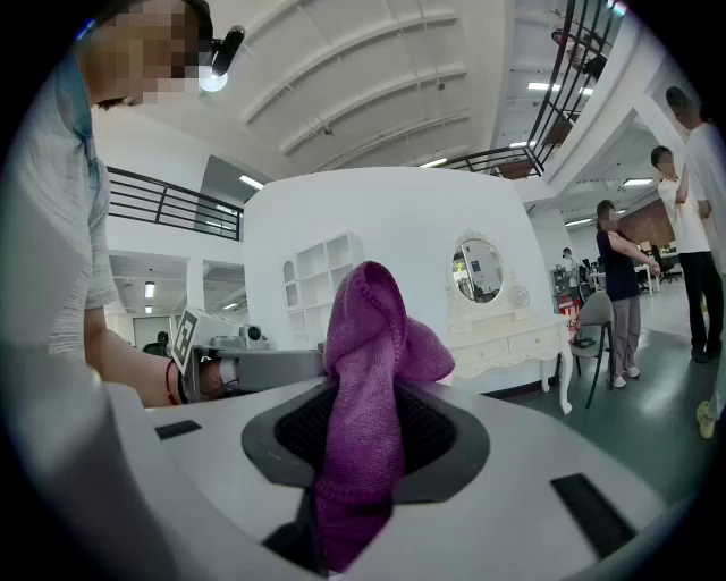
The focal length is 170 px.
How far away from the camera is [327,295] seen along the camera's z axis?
1725mm

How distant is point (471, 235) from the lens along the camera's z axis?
134.6 cm

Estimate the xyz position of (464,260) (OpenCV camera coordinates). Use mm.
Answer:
(889, -288, 1417)

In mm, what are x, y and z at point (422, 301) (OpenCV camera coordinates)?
(522, 85, 1546)

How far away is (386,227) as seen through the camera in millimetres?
1692

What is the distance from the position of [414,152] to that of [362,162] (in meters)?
1.677

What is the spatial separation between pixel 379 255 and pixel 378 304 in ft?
5.469

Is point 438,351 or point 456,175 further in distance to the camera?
point 456,175

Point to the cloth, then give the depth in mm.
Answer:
(369, 373), 90 mm

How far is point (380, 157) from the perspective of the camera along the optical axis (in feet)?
15.069

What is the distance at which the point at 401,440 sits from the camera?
74 millimetres

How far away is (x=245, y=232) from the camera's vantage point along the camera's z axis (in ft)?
8.998

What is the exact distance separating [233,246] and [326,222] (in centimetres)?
200.4

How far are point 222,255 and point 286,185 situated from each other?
1.599m

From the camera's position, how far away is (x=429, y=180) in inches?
60.01

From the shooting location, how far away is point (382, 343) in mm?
98

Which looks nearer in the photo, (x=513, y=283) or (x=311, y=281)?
(x=513, y=283)

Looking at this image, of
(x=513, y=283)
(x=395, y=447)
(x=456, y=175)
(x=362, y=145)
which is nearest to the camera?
(x=395, y=447)
